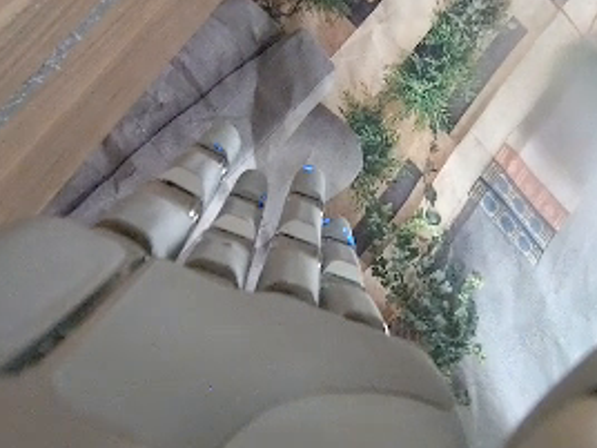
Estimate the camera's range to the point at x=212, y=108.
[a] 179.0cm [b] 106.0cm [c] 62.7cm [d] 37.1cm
[c]

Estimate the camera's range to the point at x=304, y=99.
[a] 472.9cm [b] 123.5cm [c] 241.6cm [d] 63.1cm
[d]

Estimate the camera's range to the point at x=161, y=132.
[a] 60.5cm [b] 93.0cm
[a]

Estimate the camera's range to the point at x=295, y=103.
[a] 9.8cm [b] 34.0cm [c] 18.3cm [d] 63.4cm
[d]

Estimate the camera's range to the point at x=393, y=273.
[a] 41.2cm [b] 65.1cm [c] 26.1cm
[b]

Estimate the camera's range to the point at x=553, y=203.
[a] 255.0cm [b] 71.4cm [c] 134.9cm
[b]

